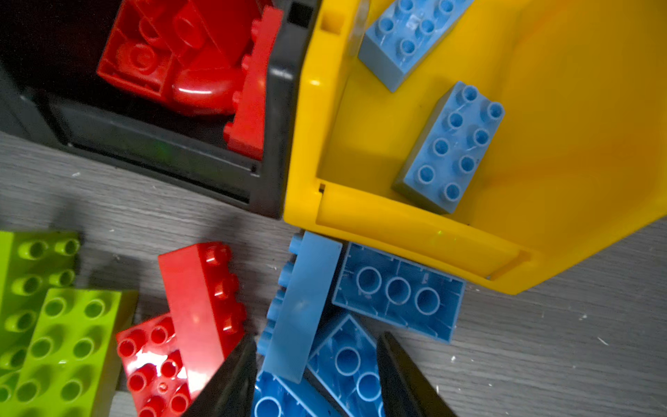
The blue brick at (x=434, y=177): how far in front of the fingers, along the direction the hand points?
5 centimetres.
Before grasping the blue brick at (x=434, y=177), what lateral and vertical alignment move is needed?
Right: 6 centimetres, up: 5 centimetres.
Gripper-frame vertical error to the yellow bin at (x=568, y=186)?
Up: 5 centimetres.
How much more forward travel do the fingers need to be level with the yellow bin at (x=568, y=186)?
3 centimetres.
How far is the yellow bin at (x=568, y=186) displaced sideways from the gripper fingers?
Right: 10 centimetres.
